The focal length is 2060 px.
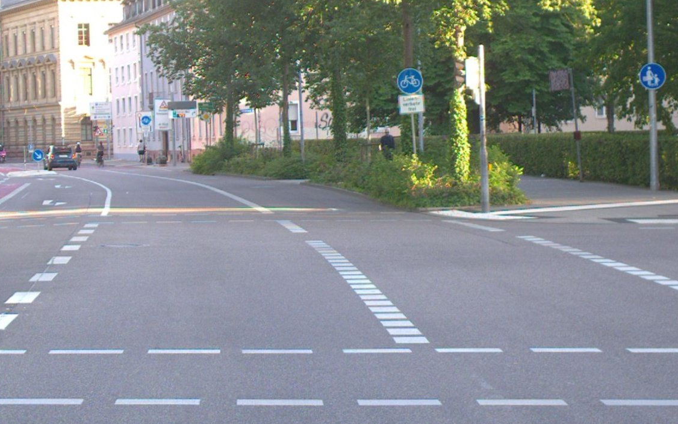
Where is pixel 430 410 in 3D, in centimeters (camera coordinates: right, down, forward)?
(53, 114, 1203)

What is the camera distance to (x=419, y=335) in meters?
16.5

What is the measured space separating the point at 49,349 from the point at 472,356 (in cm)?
315

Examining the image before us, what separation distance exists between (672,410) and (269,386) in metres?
2.63

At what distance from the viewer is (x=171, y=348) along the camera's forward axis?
15457mm

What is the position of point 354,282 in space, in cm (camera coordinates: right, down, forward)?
(17, 76, 2243)

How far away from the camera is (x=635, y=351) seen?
15399mm

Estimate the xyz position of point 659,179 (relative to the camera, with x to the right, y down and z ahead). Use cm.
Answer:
(777, -78, 5055)

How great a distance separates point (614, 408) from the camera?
12.1m

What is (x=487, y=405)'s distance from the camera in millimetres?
12253

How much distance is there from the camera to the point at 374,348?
15.5 m

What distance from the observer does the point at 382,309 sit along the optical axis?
62.1 feet

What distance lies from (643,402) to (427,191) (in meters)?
33.6

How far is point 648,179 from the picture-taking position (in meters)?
51.5

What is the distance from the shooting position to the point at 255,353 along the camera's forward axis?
50.3 ft

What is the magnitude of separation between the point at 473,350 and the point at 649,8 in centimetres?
3823
